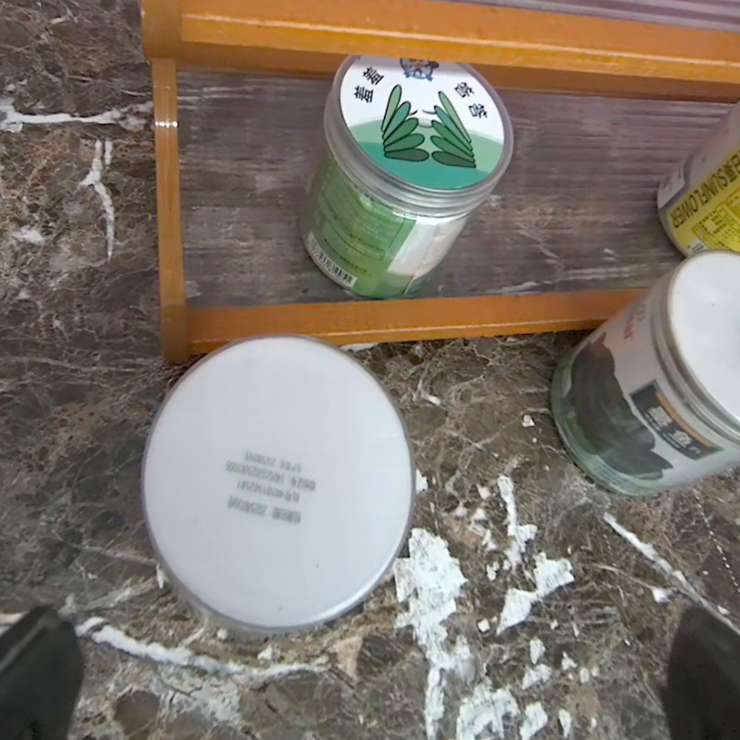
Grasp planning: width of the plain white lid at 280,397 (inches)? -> Around 3.2 in.
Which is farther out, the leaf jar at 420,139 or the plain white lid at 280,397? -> The leaf jar.
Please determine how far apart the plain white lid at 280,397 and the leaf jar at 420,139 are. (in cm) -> Around 12.0 cm.
